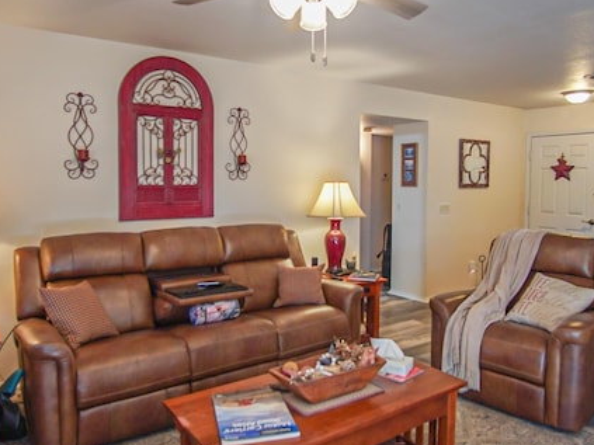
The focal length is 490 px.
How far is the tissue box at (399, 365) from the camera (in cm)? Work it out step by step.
Endpoints: (383, 364), (413, 367)
Physical size ~ 13.8 cm
Size in pixels = sqrt((413 - 383)**2 + (367 - 364)**2) = 30 px
Depth = focal length * physical size / size in pixels = 490 * 13.8 / 30 = 225.4 cm
